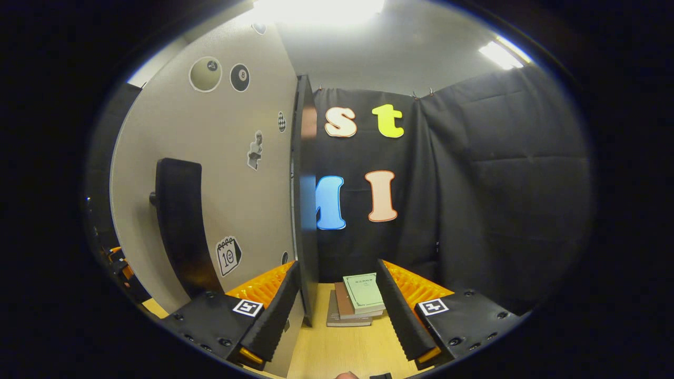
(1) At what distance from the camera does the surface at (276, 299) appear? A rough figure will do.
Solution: 8 centimetres
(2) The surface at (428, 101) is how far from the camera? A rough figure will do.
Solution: 75 centimetres
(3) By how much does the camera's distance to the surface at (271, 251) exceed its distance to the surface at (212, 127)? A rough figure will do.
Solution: 13 centimetres
